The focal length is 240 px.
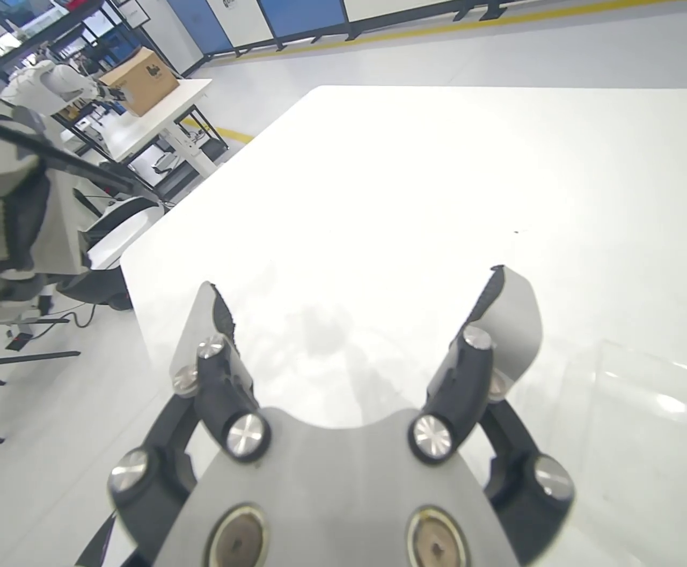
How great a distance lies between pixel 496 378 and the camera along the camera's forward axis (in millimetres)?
76

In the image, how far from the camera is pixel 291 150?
44.7 cm

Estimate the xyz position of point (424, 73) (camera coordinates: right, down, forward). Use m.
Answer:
(0.445, -1.333, 1.655)

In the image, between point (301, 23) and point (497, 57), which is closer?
point (497, 57)

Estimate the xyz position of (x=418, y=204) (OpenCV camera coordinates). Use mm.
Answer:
(70, -73, 286)

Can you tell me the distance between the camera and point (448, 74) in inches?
61.13

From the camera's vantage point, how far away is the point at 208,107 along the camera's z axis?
2874mm

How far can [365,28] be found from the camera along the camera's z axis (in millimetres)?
2354

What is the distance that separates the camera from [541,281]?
0.200 metres

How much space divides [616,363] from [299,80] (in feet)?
9.790

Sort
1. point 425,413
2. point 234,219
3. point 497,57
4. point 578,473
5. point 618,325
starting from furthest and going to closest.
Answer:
point 497,57
point 234,219
point 618,325
point 578,473
point 425,413

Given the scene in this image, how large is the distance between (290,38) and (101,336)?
3590 millimetres

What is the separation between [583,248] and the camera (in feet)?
0.657

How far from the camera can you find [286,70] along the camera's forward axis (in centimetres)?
256.1

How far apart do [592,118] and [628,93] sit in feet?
0.150

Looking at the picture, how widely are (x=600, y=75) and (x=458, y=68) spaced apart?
0.755m

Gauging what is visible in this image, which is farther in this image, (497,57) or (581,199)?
(497,57)

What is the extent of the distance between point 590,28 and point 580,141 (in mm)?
1841

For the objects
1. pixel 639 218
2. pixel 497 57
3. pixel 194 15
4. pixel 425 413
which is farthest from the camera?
pixel 194 15

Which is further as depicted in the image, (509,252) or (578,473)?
(509,252)

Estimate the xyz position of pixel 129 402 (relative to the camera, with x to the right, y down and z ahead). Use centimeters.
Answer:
(-112.8, 67.0, 116.9)

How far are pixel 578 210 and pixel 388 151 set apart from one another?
0.239 m

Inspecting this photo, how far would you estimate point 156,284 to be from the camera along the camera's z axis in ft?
1.280
